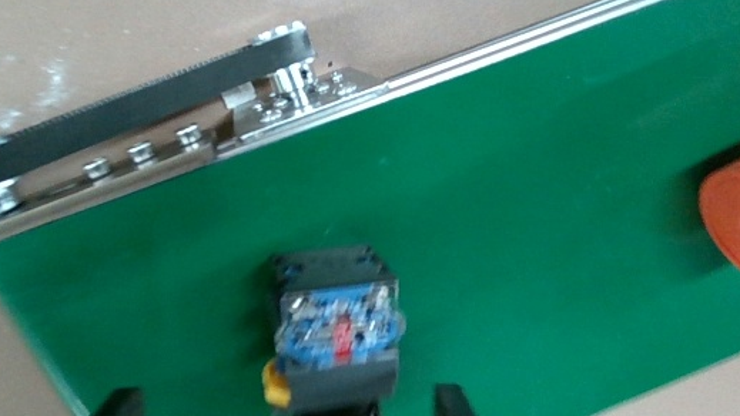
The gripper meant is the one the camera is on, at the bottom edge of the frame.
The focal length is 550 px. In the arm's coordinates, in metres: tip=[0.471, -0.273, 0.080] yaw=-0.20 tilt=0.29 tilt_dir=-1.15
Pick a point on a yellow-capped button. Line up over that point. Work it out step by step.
Yellow-capped button: pixel (335, 336)
Going straight down, the gripper lands at: (290, 403)
Offset right in the image ≈ 0.014 m
Offset up in the image ≈ 0.023 m
Image right, in the arm's axes = (cos(yaw), sin(yaw)) = (cos(-0.20), sin(-0.20)) = (0.980, -0.199)
Image up, in the arm's axes = (-sin(yaw), cos(yaw)) = (0.199, 0.980)
Move = offset right × image right + offset up × image up = 0.014 × (0.980, -0.199) + 0.023 × (0.199, 0.980) = (0.018, 0.020) m
New position = tip + move = (0.471, -0.273) + (0.018, 0.020) = (0.489, -0.253) m
Length of the move = √(0.018² + 0.020²) = 0.027 m
Lined up before the move (within 0.02 m)? 0.027 ≥ 0.02, so no
